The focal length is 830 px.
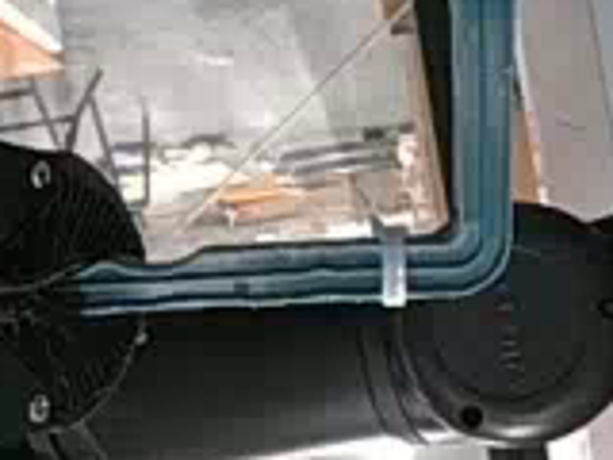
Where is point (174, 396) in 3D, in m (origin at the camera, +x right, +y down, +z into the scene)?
(-0.039, 0.051, 0.255)

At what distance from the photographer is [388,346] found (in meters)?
0.25

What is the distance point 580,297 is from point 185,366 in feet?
0.39

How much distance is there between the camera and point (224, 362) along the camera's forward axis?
0.833ft

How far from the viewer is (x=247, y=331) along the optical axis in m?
0.26

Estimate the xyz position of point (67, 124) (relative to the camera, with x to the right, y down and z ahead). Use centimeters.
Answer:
(-21.2, -9.3, 78.4)

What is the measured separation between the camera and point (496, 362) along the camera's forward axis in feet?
0.76

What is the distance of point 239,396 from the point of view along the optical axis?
254mm

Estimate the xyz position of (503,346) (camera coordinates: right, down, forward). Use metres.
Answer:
(0.057, 0.033, 0.232)

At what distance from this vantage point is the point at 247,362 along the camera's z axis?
0.831 feet

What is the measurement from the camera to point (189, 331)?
257 millimetres

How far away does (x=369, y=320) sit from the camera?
0.825ft

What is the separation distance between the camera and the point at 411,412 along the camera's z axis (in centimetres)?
24.6
